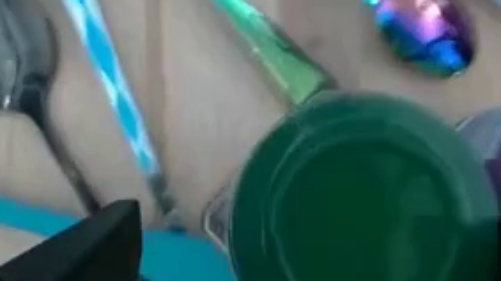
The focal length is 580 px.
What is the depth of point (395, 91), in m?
0.204
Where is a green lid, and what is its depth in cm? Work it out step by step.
Pixel: (362, 207)
Opposite edges: (231, 225), (495, 236)
Span in the image = √((495 - 231)² + (236 - 225)²) = 264 px
Physical span ≈ 4.3 cm
Distance from the camera = focal length · physical span / span in the image = 580 · 4.3 / 264 = 9.4 cm
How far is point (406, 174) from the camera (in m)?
0.090
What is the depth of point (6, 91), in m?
0.189
